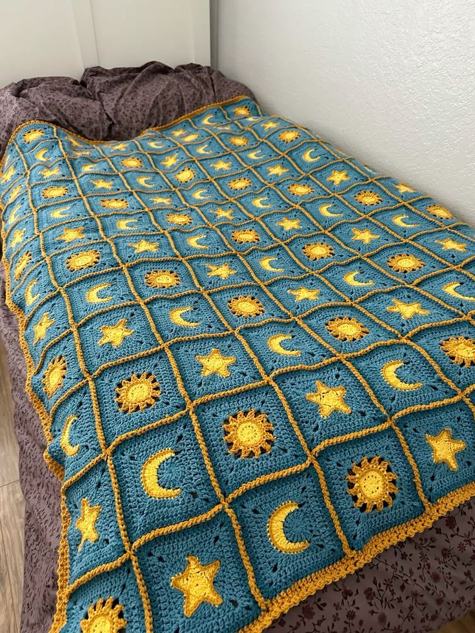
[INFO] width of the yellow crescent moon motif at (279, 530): 6 cm
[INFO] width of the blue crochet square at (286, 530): 13 cm
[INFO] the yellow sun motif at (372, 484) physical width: 8 cm
